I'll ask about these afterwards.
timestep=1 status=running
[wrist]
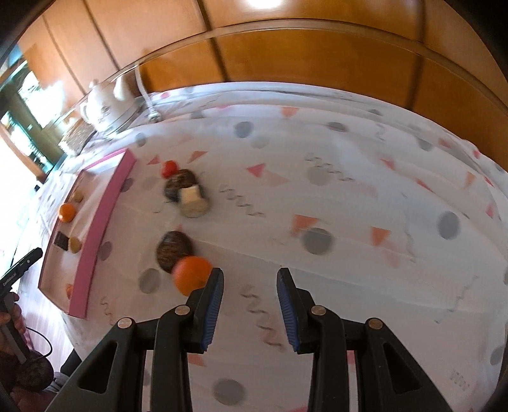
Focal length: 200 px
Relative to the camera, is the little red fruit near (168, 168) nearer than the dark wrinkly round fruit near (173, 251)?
No
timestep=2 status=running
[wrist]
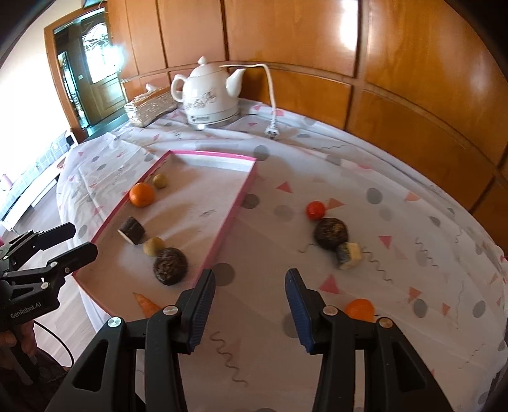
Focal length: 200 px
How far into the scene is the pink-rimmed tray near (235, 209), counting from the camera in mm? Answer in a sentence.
The distance from the camera to the pink-rimmed tray near (235, 209) is 262mm.
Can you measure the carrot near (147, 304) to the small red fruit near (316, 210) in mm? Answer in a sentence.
The distance from the carrot near (147, 304) to the small red fruit near (316, 210) is 243mm.
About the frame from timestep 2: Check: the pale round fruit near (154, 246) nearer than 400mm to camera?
Yes
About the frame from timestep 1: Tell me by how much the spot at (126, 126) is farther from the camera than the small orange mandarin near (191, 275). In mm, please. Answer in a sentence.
Depth-wise, the spot at (126, 126) exceeds the small orange mandarin near (191, 275) by 269mm.
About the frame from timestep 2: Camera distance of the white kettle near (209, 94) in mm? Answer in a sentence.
Judging by eye, the white kettle near (209, 94) is 392mm from the camera.
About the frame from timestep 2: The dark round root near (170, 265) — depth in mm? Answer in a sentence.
The distance from the camera to the dark round root near (170, 265) is 203mm.
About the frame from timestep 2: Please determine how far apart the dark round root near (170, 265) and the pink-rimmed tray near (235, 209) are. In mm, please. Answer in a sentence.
The 3D distance between the dark round root near (170, 265) and the pink-rimmed tray near (235, 209) comes to 112mm.
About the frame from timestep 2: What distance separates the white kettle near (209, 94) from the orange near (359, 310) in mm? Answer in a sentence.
Measured point to point, the white kettle near (209, 94) and the orange near (359, 310) are 505mm apart.
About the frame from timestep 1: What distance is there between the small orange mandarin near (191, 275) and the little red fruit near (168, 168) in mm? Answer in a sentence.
From the small orange mandarin near (191, 275) to the little red fruit near (168, 168) it is 162mm.
